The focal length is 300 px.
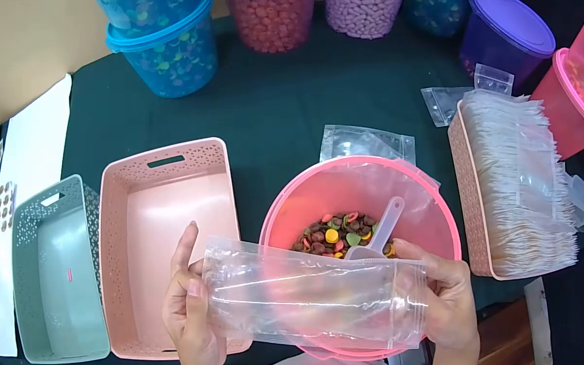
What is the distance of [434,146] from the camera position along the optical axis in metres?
0.514

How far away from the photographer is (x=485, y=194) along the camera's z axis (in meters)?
0.391

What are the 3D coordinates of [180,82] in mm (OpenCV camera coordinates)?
(-219, -201, 538)

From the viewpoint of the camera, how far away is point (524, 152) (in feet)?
1.268

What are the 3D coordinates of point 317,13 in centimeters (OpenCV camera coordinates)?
(6.4, -41.3, 64.1)

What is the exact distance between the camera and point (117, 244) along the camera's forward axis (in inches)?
16.98

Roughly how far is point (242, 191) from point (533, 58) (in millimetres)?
668

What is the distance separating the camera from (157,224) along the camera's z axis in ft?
1.531

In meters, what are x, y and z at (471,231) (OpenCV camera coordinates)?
(0.306, 0.079, 0.436)

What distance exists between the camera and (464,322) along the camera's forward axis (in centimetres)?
18.3

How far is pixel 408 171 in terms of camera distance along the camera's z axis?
30.9 cm

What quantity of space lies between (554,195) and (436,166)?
0.235 metres

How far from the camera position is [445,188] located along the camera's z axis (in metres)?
0.484

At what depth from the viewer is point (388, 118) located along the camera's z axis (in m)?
0.539

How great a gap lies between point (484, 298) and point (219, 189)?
52.5 centimetres

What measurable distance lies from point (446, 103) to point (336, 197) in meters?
0.318
